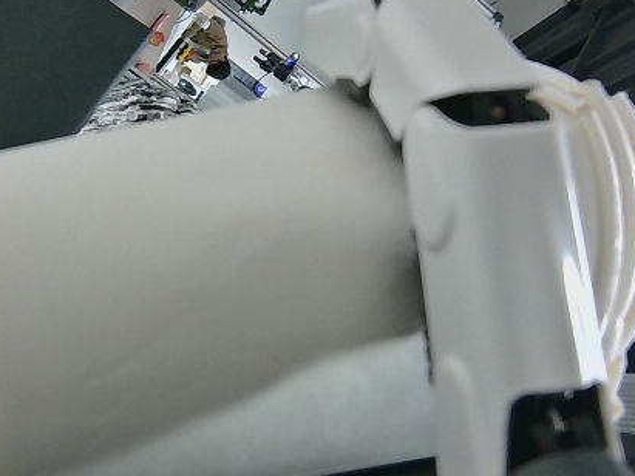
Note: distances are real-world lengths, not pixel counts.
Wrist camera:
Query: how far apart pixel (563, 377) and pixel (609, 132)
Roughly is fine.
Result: Roughly 0.04 metres
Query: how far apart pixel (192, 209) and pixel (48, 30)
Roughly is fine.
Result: Roughly 0.53 metres
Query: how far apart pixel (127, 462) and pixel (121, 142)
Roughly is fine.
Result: Roughly 0.05 metres
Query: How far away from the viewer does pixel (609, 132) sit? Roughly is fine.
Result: Roughly 0.11 metres
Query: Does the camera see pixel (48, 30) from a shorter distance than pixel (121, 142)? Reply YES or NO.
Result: NO
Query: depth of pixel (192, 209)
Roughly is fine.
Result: Roughly 0.11 metres
